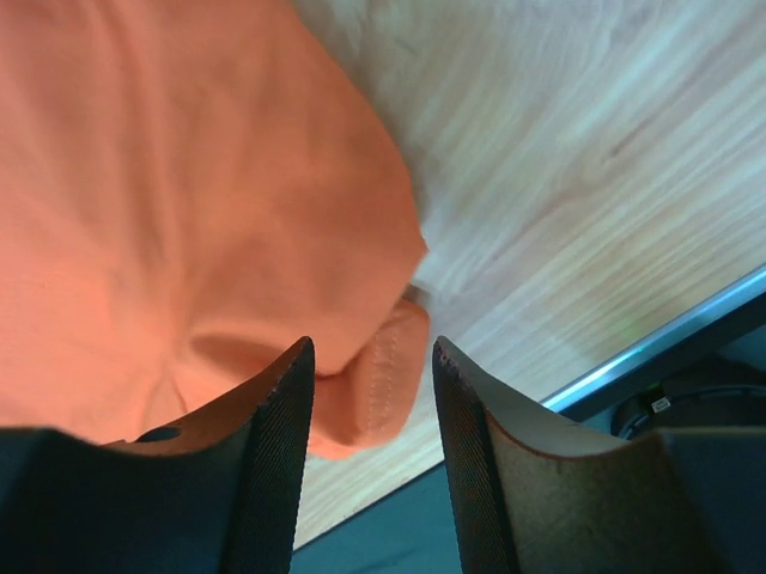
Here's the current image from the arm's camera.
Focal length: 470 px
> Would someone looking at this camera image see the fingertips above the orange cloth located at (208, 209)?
no
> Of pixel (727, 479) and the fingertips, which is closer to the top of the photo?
the fingertips
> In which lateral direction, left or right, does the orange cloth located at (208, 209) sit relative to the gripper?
left
